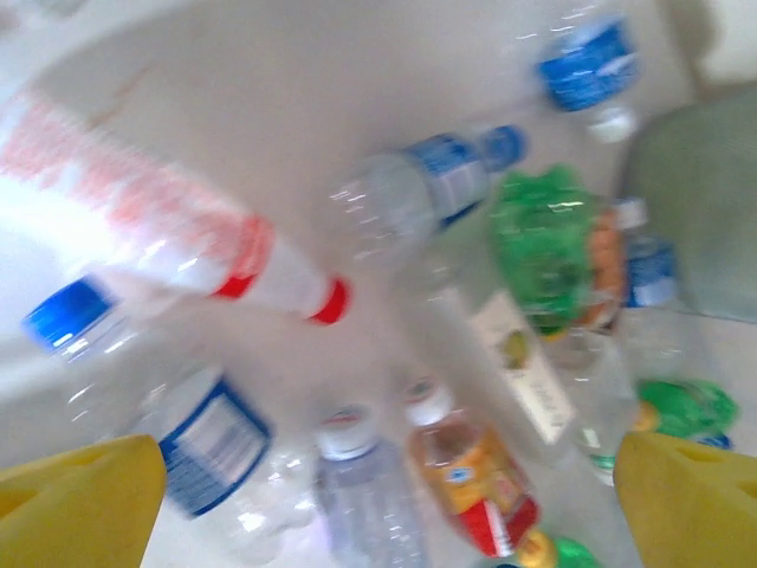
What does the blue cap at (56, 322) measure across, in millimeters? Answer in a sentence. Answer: The blue cap at (56, 322) is roughly 18 millimeters across.
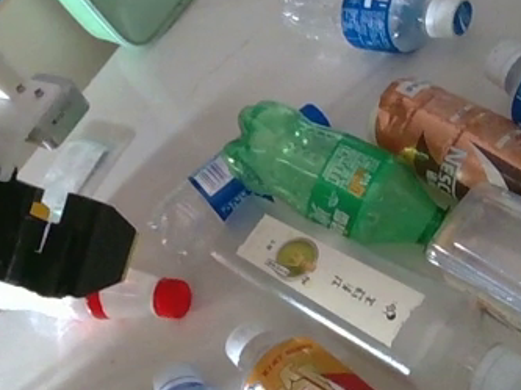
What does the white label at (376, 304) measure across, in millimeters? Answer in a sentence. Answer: The white label at (376, 304) is roughly 32 millimeters across.
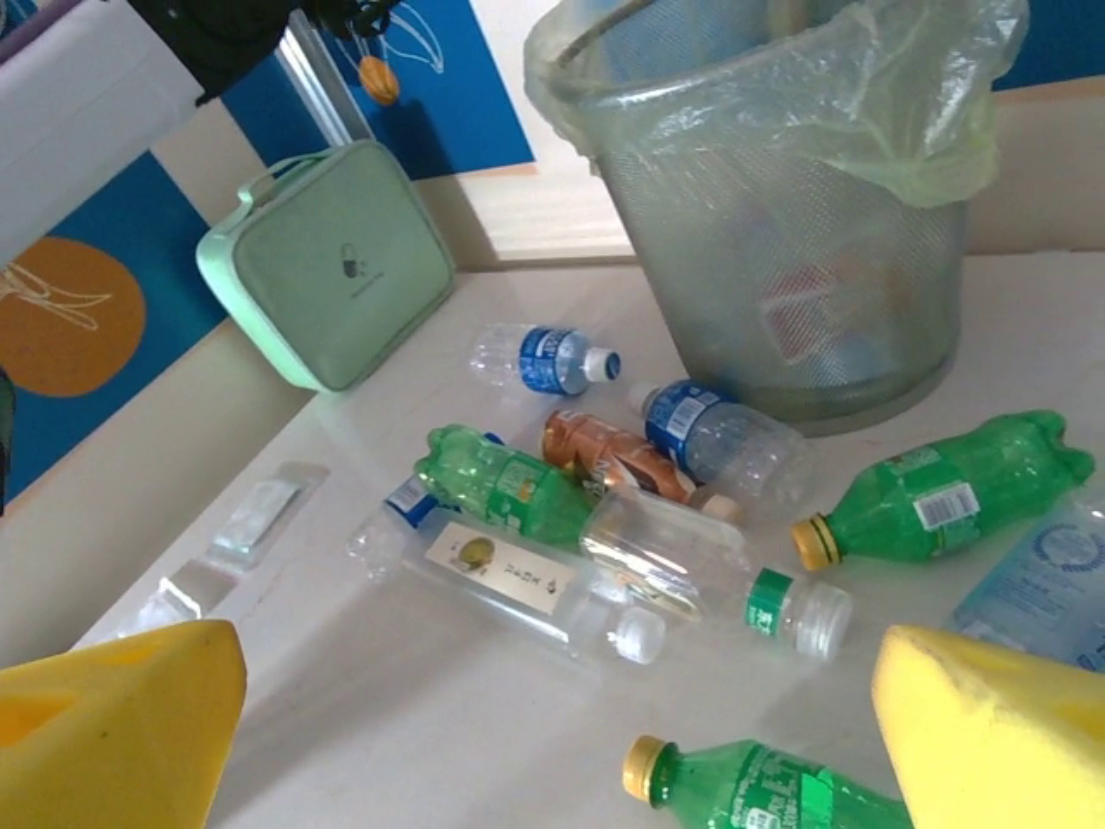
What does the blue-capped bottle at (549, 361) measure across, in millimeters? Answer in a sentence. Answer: The blue-capped bottle at (549, 361) is roughly 63 millimeters across.
